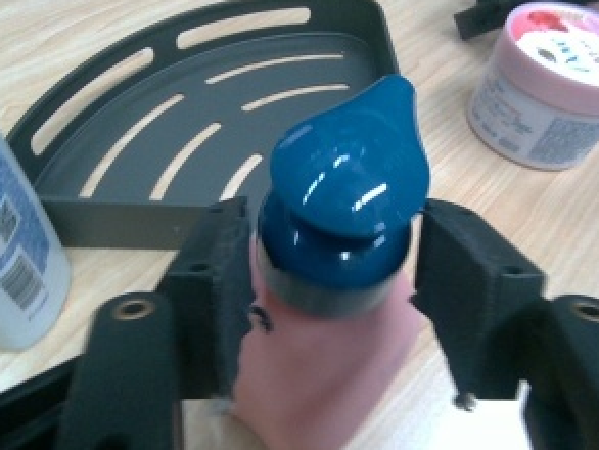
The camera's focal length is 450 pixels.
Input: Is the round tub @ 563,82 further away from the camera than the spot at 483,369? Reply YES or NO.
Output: YES.
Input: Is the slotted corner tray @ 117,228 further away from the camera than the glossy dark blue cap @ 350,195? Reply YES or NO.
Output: YES.
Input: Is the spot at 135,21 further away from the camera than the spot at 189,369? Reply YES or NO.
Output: YES.
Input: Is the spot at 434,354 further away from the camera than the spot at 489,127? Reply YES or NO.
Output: NO.
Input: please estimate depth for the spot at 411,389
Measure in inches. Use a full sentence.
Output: In this image, the depth of the spot at 411,389 is roughly 8.5 inches.
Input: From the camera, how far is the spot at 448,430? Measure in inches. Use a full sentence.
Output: By my estimate, the spot at 448,430 is 8.1 inches from the camera.
